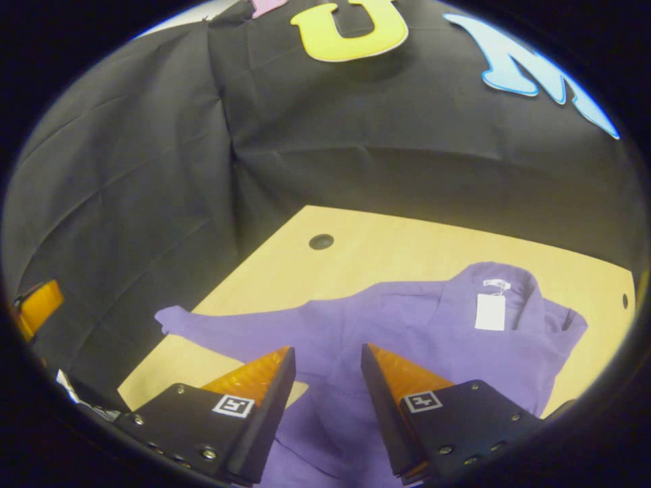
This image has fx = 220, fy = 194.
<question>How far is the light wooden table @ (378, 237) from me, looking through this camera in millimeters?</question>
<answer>462</answer>
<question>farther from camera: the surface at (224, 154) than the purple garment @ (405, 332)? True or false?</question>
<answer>True</answer>
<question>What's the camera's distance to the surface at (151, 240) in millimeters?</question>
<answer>705</answer>
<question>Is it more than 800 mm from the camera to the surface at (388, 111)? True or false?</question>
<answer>False</answer>
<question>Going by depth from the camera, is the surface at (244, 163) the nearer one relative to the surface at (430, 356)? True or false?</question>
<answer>False</answer>
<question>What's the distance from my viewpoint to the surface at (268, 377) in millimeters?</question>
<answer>97</answer>
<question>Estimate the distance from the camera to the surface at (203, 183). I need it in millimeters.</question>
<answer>726</answer>
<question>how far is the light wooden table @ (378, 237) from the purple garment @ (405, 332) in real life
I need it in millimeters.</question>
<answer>255</answer>
